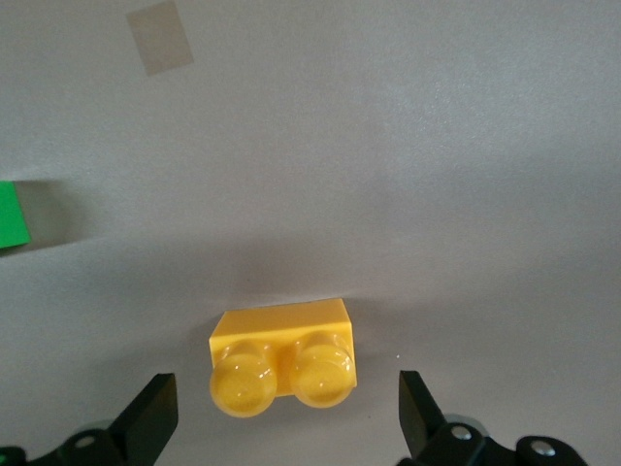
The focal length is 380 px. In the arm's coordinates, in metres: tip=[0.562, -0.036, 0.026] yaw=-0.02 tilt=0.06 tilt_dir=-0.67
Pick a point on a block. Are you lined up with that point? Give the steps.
Block: at (273, 351)
Where the gripper would land: (289, 379)
Gap right in the image ≈ -0.006 m
Gap up in the image ≈ 0.012 m
Image right, in the arm's axes = (cos(yaw), sin(yaw)) = (cos(-0.02), sin(-0.02)) = (1.000, -0.020)
Image up, in the arm's axes = (-sin(yaw), cos(yaw)) = (0.020, 1.000)
Move = gap right × image right + gap up × image up = -0.006 × (1.000, -0.020) + 0.012 × (0.020, 1.000) = (-0.006, 0.012) m
New position = tip + move = (0.562, -0.036) + (-0.006, 0.012) = (0.556, -0.024) m
Length of the move = √((-0.006)² + 0.012²) = 0.013 m
Lined up (within 0.02 m)? 0.013 < 0.02, so yes
